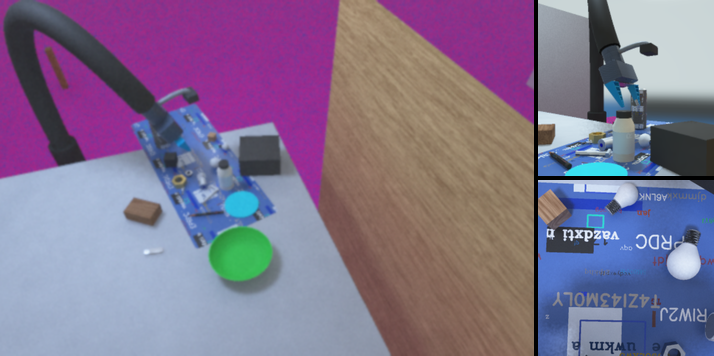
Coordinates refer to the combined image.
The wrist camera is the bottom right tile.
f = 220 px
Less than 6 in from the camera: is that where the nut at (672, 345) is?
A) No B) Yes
A
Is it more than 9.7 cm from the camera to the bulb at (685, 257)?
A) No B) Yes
B
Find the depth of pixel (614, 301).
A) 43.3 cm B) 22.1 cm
B
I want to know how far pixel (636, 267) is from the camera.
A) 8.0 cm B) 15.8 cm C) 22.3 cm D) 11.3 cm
C
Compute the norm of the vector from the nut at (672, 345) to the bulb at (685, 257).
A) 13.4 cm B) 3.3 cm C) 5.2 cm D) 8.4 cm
D
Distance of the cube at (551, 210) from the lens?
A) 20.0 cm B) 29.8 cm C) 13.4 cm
A
